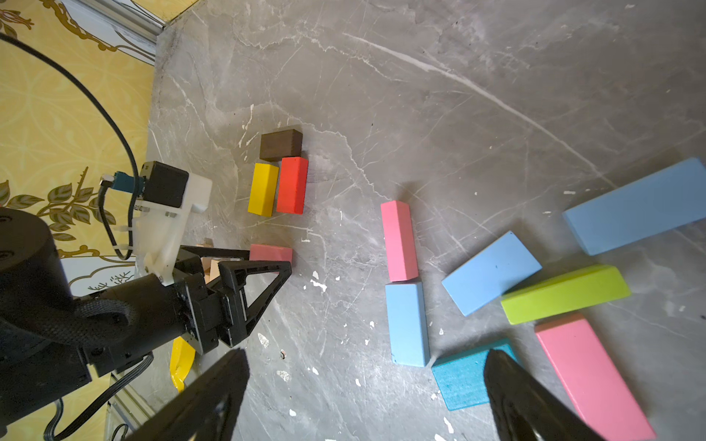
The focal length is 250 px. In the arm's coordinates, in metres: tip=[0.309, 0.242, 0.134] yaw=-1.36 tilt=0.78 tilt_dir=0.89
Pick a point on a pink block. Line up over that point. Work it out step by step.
Pink block: pixel (399, 240)
Where the gripper would land: (444, 305)
Error right in the image: about -0.025 m
Error up in the image: about 0.048 m
Image right, in the arm's axes = (cos(yaw), sin(yaw)) = (cos(-1.36), sin(-1.36)) = (0.209, -0.978)
Image up, in the arm's axes = (-sin(yaw), cos(yaw)) = (0.978, 0.209)
Move = error right * image right + error up * image up = -0.025 * (0.209, -0.978) + 0.048 * (0.978, 0.209) = (0.042, 0.034) m
Target = tip + move = (0.309, 0.242) + (0.042, 0.034) = (0.351, 0.276) m
Length of the move = sqrt(0.042^2 + 0.034^2) = 0.054 m
Lined up to begin with (within 0.02 m)? 0.054 >= 0.02, so no
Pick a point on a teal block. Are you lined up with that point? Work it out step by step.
Teal block: pixel (462, 377)
Where the gripper would land: (444, 305)
Error right in the image: about 0.015 m
Error up in the image: about -0.043 m
Image right, in the arm's axes = (cos(yaw), sin(yaw)) = (cos(-1.36), sin(-1.36)) = (0.209, -0.978)
Image up, in the arm's axes = (-sin(yaw), cos(yaw)) = (0.978, 0.209)
Move = error right * image right + error up * image up = 0.015 * (0.209, -0.978) + (-0.043) * (0.978, 0.209) = (-0.039, -0.024) m
Target = tip + move = (0.309, 0.242) + (-0.039, -0.024) = (0.270, 0.218) m
Length of the move = sqrt((-0.039)^2 + (-0.024)^2) = 0.046 m
Lined up (within 0.02 m)? 0.046 >= 0.02, so no
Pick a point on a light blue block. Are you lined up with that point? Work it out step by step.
Light blue block: pixel (407, 323)
Where the gripper would land: (444, 305)
Error right in the image: about -0.025 m
Error up in the image: about -0.014 m
Image right, in the arm's axes = (cos(yaw), sin(yaw)) = (cos(-1.36), sin(-1.36)) = (0.209, -0.978)
Image up, in the arm's axes = (-sin(yaw), cos(yaw)) = (0.978, 0.209)
Move = error right * image right + error up * image up = -0.025 * (0.209, -0.978) + (-0.014) * (0.978, 0.209) = (-0.019, 0.022) m
Target = tip + move = (0.309, 0.242) + (-0.019, 0.022) = (0.290, 0.264) m
Length of the move = sqrt((-0.019)^2 + 0.022^2) = 0.029 m
Lined up (within 0.02 m)? 0.029 >= 0.02, so no
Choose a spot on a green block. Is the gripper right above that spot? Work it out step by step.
Green block: pixel (565, 294)
Where the gripper would land: (444, 305)
Error right in the image: about 0.075 m
Error up in the image: about 0.019 m
Image right, in the arm's axes = (cos(yaw), sin(yaw)) = (cos(-1.36), sin(-1.36)) = (0.209, -0.978)
Image up, in the arm's axes = (-sin(yaw), cos(yaw)) = (0.978, 0.209)
Move = error right * image right + error up * image up = 0.075 * (0.209, -0.978) + 0.019 * (0.978, 0.209) = (0.034, -0.069) m
Target = tip + move = (0.309, 0.242) + (0.034, -0.069) = (0.343, 0.173) m
Length of the move = sqrt(0.034^2 + (-0.069)^2) = 0.077 m
Lined up (within 0.02 m)? 0.077 >= 0.02, so no
